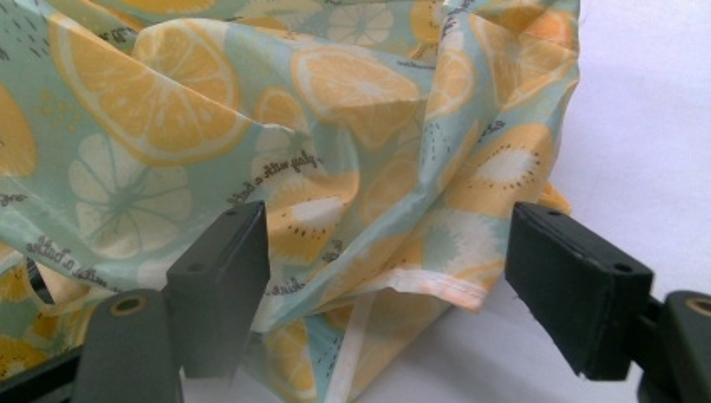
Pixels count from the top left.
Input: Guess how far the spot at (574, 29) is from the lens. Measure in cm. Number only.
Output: 15.1
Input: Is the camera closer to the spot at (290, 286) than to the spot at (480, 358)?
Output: Yes.
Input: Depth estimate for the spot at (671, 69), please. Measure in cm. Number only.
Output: 23.4
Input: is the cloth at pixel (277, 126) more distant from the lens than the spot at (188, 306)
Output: Yes.
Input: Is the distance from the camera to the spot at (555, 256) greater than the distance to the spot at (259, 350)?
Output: No.
